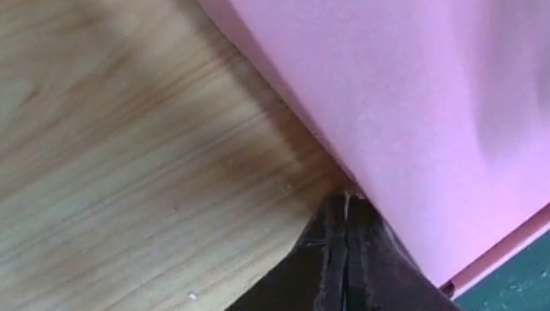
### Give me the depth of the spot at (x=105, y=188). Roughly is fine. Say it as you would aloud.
Thirteen centimetres

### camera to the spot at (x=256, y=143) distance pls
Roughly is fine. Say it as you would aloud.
Thirteen centimetres

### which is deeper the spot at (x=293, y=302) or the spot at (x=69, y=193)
The spot at (x=69, y=193)

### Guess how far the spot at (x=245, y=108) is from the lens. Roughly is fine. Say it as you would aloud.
Thirteen centimetres

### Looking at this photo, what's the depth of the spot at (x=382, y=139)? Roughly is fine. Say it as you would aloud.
Twelve centimetres

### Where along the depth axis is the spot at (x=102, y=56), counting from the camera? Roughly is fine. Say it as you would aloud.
Eleven centimetres

